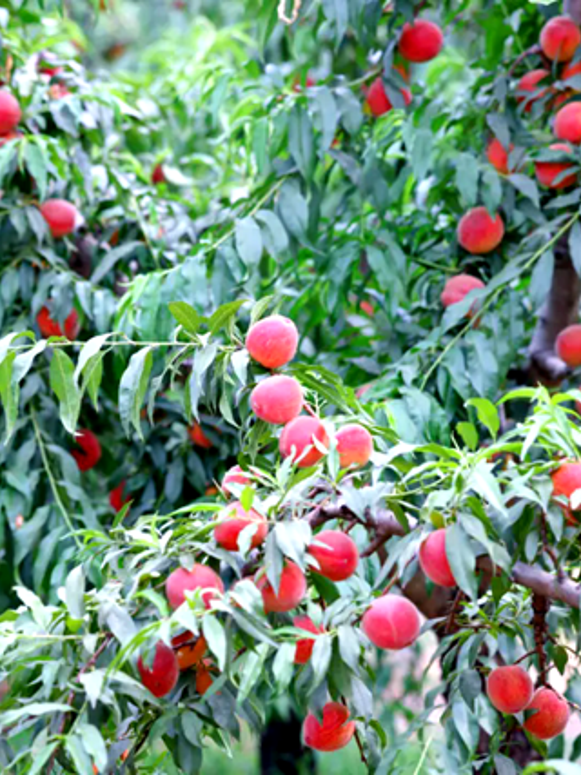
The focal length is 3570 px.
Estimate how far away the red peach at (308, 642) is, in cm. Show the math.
Edges: (304, 615), (305, 663)
True size ≈ 6.0 cm
Apparent size = √((305 - 304)² + (663 - 615)²) = 48 px
Distance = focal length × true size / apparent size = 3570 × 6.0 / 48 = 446.2 cm
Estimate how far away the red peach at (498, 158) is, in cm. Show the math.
Edges: (486, 144), (509, 170)
True size ≈ 5.2 cm
Apparent size = √((509 - 486)² + (170 - 144)²) = 35 px
Distance = focal length × true size / apparent size = 3570 × 5.2 / 35 = 530.4 cm
